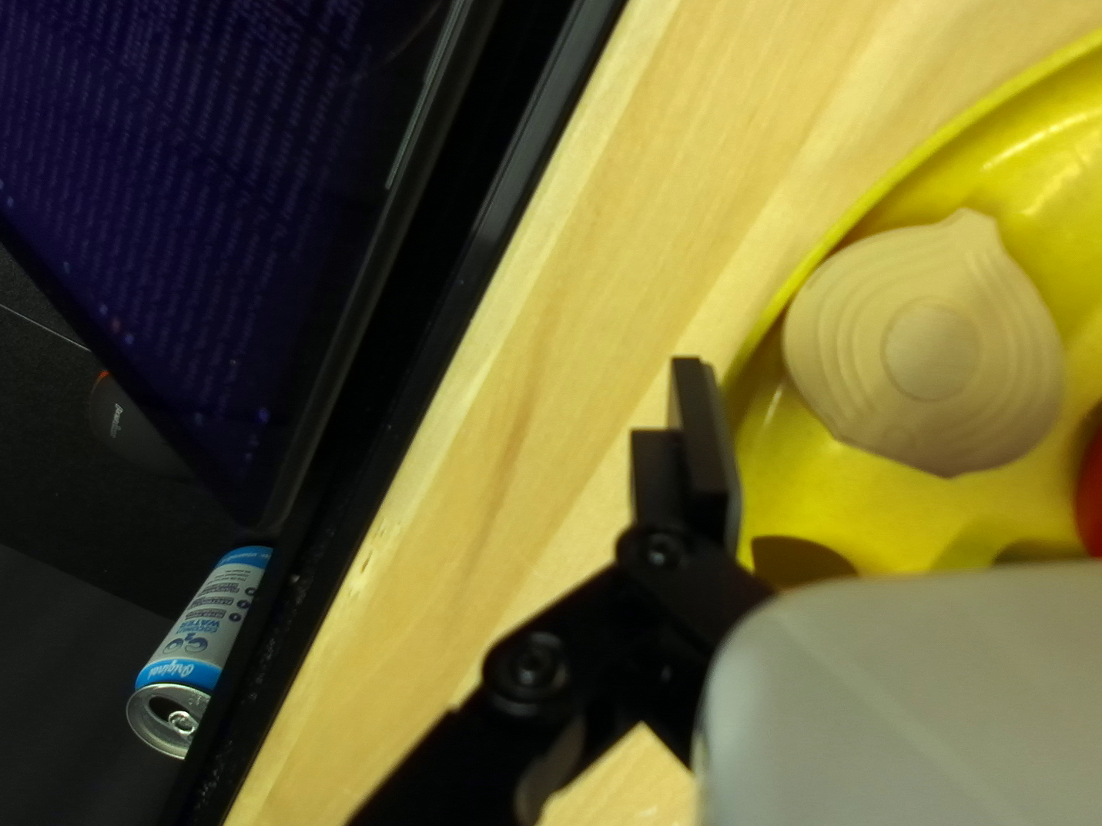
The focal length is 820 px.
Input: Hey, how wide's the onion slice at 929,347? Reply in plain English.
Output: Looks like 2.0 in.
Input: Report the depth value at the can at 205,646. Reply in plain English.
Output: 17.4 in, roughly.
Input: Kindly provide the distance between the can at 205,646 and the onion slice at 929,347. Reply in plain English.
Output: Estimated: 16.4 in.
